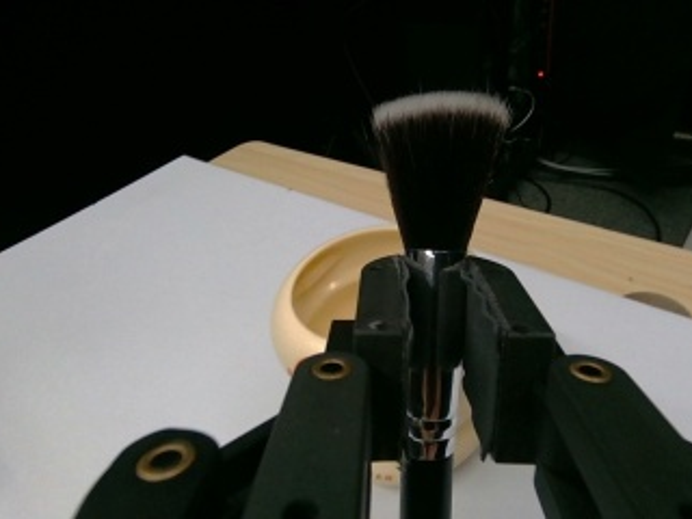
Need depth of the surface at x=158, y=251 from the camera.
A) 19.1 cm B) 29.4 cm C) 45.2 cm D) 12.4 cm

C

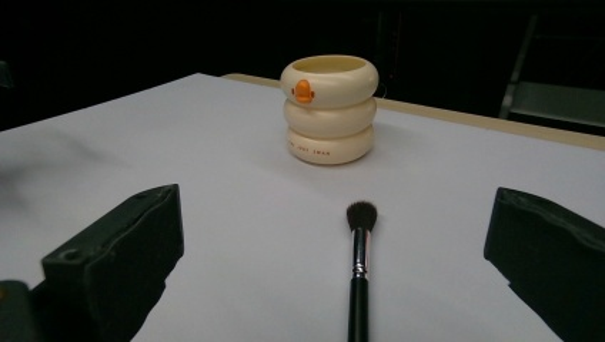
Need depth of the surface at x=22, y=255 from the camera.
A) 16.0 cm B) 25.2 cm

B

